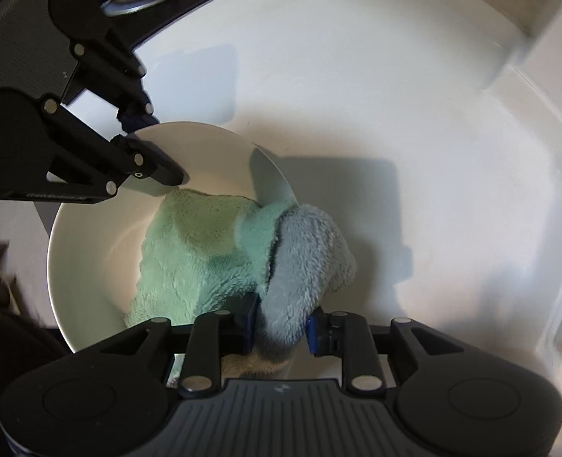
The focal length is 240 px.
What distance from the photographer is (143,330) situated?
3.02 inches

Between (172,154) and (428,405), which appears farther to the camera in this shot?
(172,154)

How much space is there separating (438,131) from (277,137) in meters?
0.156

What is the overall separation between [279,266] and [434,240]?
13.3 centimetres

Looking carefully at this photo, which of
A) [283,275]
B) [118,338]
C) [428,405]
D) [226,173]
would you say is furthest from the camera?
[226,173]

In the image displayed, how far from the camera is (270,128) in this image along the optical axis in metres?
0.196

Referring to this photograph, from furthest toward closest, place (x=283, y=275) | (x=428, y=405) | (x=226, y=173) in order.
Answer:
(x=226, y=173) → (x=283, y=275) → (x=428, y=405)

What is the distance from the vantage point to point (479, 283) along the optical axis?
0.158 meters

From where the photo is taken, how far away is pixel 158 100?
212mm

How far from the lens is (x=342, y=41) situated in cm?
22.2

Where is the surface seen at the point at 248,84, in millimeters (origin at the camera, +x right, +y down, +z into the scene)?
(-31, -140, 209)

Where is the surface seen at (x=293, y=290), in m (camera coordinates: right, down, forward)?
(0.006, 0.028, 0.109)

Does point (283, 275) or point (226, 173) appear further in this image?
point (226, 173)

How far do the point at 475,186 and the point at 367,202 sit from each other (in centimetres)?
11.9

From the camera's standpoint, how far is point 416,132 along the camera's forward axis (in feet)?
0.625

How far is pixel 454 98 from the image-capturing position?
20.0cm

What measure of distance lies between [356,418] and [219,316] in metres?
0.066

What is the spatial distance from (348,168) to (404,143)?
6.2 centimetres

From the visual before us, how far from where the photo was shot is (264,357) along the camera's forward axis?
0.103 meters

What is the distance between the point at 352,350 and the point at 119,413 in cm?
6.9

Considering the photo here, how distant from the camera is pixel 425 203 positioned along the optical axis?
0.175 metres

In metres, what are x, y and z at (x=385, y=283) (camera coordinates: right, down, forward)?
(0.075, 0.039, 0.163)

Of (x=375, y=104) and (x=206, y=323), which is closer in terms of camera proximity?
(x=206, y=323)
